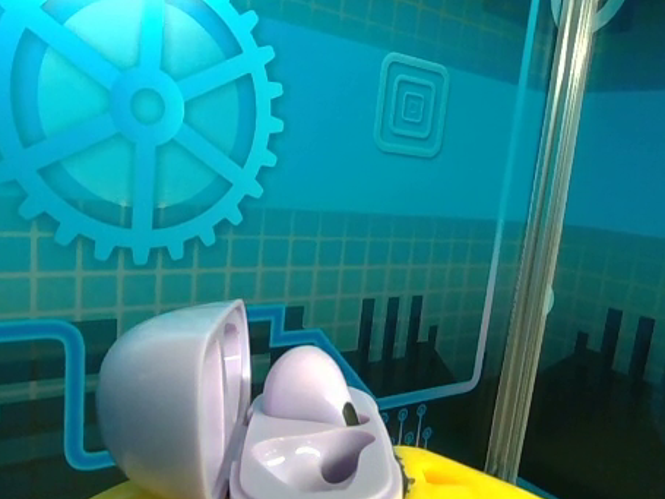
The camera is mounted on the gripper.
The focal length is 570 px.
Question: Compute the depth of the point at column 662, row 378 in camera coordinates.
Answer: Approximately 29.5 in.

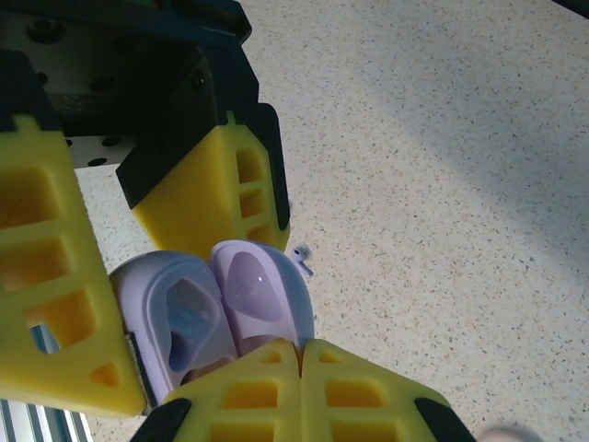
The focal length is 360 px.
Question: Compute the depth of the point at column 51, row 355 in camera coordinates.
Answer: Approximately 2.5 in.

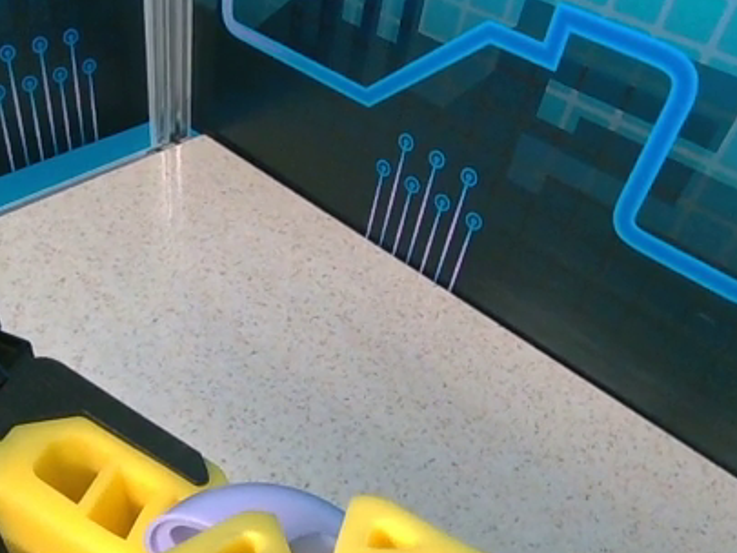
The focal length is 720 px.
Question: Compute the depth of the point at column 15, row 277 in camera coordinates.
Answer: Approximately 25.3 in.

